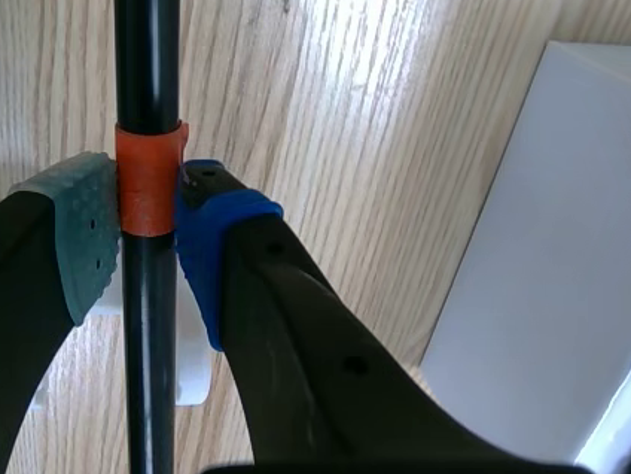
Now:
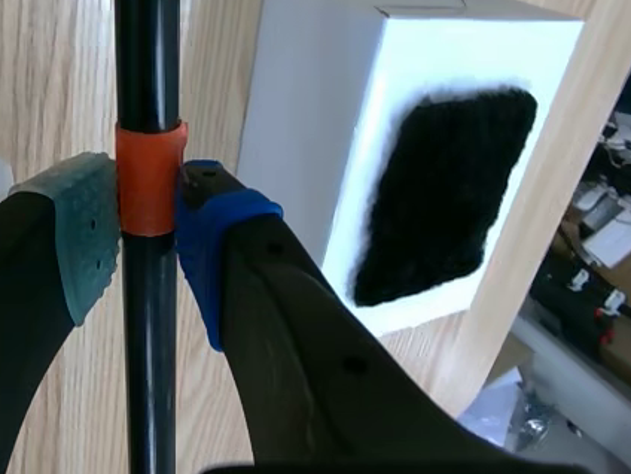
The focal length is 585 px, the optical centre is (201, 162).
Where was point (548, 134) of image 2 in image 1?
out of view
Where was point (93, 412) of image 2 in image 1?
out of view
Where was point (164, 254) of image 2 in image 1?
on the gripper
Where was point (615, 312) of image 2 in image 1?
out of view
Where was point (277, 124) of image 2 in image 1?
[534, 241]
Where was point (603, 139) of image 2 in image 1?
out of view
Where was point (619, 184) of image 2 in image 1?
out of view
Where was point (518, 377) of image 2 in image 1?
out of view
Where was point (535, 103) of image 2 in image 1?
out of view
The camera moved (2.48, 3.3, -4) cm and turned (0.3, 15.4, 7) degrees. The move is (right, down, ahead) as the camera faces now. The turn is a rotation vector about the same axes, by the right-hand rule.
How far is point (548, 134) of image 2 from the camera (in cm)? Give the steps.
Same point in image 1: out of view, so can't triangulate
Depth ≈ 39.3 cm
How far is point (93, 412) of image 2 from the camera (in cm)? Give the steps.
Same point in image 1: out of view, so can't triangulate
Depth ≈ 33.6 cm
